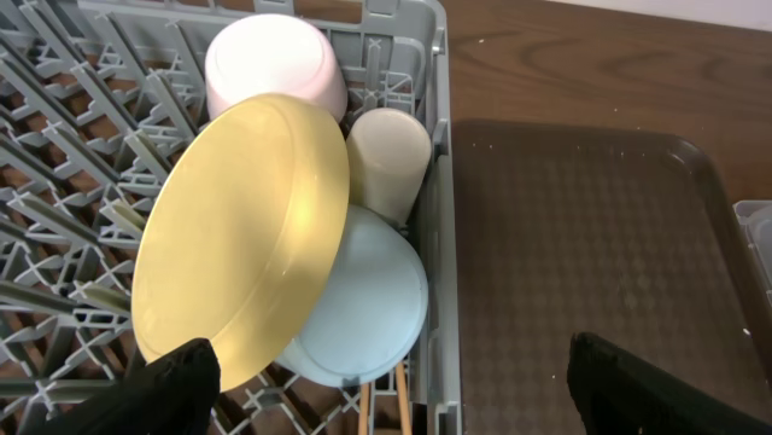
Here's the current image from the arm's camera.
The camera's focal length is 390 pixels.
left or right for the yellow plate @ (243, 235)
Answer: Left.
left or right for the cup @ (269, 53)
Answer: Left.
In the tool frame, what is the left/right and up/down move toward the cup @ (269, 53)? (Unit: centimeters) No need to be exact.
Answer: 9 centimeters to the left, then 5 centimeters up.
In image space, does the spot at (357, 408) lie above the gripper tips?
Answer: No.
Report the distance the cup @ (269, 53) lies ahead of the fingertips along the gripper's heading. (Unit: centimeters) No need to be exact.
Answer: 25 centimeters.
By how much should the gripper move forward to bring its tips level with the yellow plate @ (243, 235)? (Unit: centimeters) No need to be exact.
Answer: 10 centimeters.
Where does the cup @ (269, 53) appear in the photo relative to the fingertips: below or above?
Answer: Above.
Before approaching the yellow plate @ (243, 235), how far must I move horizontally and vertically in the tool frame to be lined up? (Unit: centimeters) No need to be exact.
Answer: 7 centimeters to the left, then 2 centimeters down.
